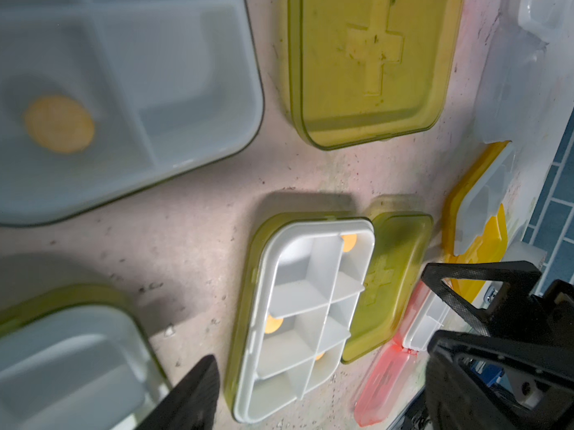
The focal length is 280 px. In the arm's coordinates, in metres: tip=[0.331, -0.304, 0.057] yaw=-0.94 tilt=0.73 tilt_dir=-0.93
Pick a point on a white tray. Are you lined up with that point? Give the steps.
White tray: at (310, 287)
Going straight down, the gripper lands at: (277, 308)
Offset right in the image: about 0.022 m
Offset up in the image: about -0.007 m (measured parallel to the ground, though from here the point appears above the landing spot)
Image right, in the arm's axes = (cos(yaw), sin(yaw)) = (cos(-0.94), sin(-0.94)) = (0.590, -0.808)
Image up, in the arm's axes = (-sin(yaw), cos(yaw)) = (0.808, 0.590)
Move = offset right * image right + offset up * image up = 0.022 * (0.590, -0.808) + (-0.007) * (0.808, 0.590) = (0.007, -0.022) m
New position = tip + move = (0.331, -0.304) + (0.007, -0.022) = (0.338, -0.326) m
Length of the move = sqrt(0.007^2 + (-0.022)^2) = 0.023 m
Lined up (within 0.02 m)? 0.023 >= 0.02, so no
